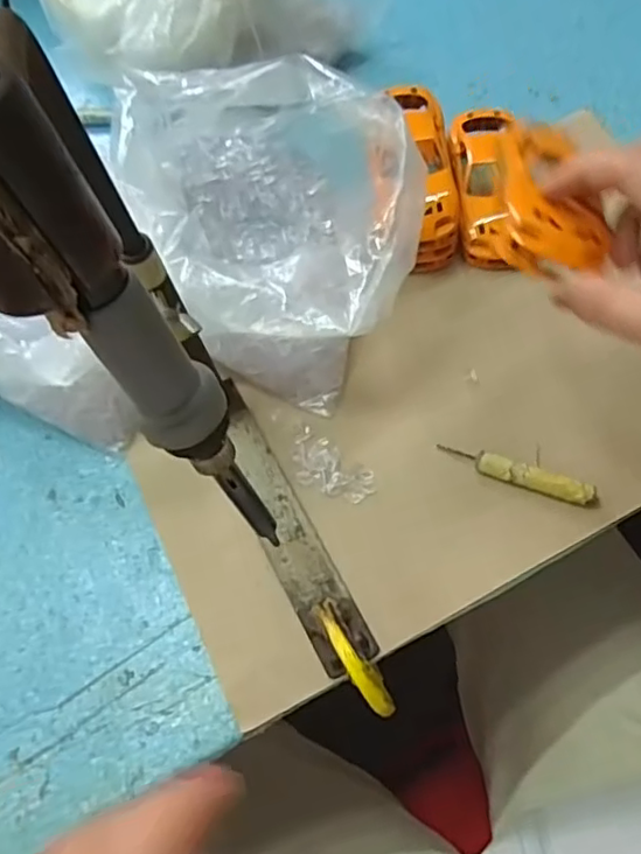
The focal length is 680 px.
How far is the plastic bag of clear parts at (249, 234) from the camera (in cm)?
41.8
